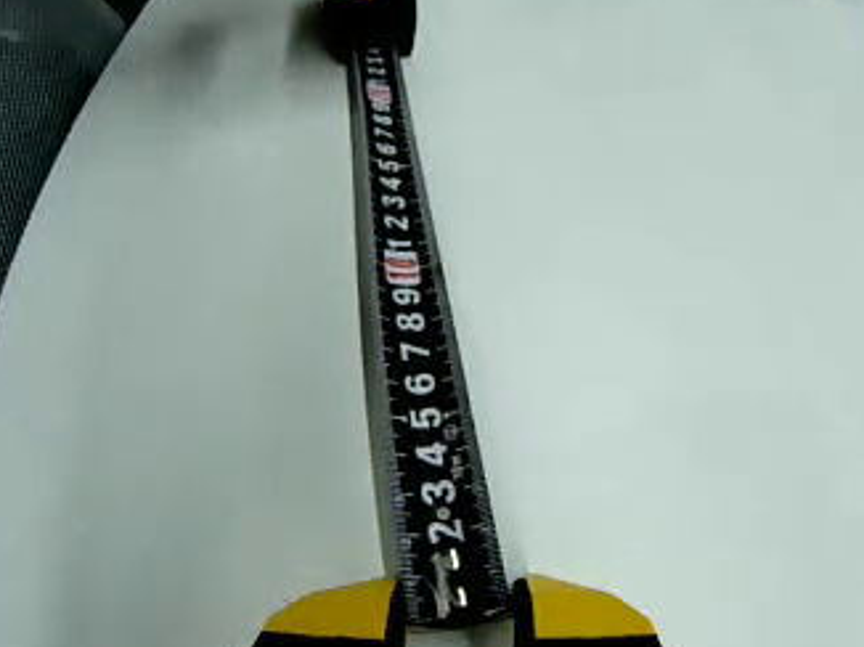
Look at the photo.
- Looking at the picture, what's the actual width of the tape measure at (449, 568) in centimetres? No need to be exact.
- 2 centimeters.
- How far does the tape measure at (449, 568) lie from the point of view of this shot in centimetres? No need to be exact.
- 11 centimeters.
